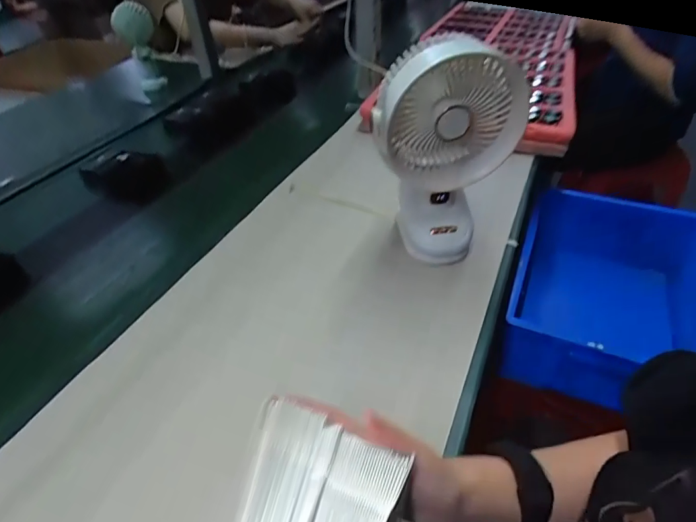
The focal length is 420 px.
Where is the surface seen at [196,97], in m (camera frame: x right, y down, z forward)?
(-0.351, -0.380, 0.976)

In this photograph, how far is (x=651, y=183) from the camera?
1261 mm

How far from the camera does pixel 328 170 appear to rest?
1.004m

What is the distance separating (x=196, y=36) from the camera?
3.568ft

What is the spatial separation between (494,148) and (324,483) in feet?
1.316

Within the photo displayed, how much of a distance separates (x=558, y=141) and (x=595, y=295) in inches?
14.05

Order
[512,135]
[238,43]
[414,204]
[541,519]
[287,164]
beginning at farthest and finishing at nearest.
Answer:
1. [238,43]
2. [287,164]
3. [414,204]
4. [512,135]
5. [541,519]

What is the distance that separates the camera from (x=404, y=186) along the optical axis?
50.9 cm

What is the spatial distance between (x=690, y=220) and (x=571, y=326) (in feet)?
0.990

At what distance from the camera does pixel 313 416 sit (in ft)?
0.849

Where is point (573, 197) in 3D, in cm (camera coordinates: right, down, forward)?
(42.0, -11.9, 78.4)

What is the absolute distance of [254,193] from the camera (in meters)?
1.137

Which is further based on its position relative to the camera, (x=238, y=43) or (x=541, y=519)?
(x=238, y=43)

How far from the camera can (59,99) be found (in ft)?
5.551

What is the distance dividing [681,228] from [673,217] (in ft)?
0.106

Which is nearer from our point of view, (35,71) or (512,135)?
(512,135)

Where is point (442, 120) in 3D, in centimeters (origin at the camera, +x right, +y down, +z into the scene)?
(9.7, -14.5, 43.3)

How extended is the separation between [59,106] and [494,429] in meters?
1.955

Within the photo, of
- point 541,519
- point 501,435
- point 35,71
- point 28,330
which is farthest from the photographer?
point 35,71

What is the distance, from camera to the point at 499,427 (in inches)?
31.18

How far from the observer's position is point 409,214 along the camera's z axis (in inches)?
21.36

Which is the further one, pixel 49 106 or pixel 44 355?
pixel 49 106

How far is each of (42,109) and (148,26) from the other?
3.443ft
